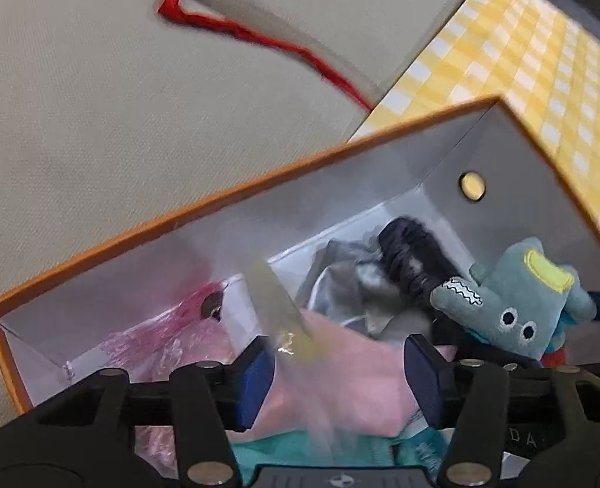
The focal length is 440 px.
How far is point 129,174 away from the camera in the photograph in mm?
279

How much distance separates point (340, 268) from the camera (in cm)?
26.3

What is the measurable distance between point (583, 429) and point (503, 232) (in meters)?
0.254

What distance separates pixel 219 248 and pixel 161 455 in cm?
10.7

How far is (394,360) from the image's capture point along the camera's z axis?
201 millimetres

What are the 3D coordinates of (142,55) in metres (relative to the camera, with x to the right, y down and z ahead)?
(-0.133, -0.154, 0.323)

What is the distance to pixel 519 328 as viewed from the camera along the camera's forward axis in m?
0.203

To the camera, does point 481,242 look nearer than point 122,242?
No

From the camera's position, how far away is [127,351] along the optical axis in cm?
23.4

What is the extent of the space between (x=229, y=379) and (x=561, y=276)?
192 mm

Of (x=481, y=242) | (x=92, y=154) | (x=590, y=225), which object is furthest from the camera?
(x=481, y=242)

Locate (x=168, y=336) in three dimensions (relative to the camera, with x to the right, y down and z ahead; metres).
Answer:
(-0.075, 0.052, 0.239)

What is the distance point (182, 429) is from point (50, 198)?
0.239 meters

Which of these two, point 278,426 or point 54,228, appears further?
point 54,228

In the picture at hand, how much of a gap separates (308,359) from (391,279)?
0.084 meters

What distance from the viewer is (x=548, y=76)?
1.652 ft

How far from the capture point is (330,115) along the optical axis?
0.367 meters

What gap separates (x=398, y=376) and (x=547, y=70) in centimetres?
52.9

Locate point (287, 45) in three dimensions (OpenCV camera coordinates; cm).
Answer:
(-1.4, -18.4, 38.1)

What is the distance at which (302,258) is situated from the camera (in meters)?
0.289

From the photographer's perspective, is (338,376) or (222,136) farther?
(222,136)

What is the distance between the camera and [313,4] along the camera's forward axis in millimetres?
415

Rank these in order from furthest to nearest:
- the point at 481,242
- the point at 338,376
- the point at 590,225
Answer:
1. the point at 481,242
2. the point at 590,225
3. the point at 338,376
